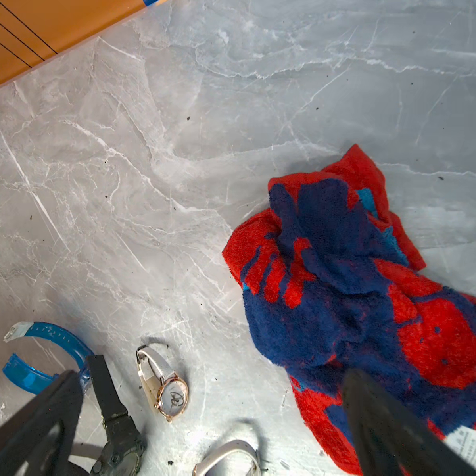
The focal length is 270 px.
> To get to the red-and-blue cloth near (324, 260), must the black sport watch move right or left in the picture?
Right
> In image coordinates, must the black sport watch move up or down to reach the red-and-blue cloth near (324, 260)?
Up
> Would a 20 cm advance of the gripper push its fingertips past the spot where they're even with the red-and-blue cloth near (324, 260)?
Yep
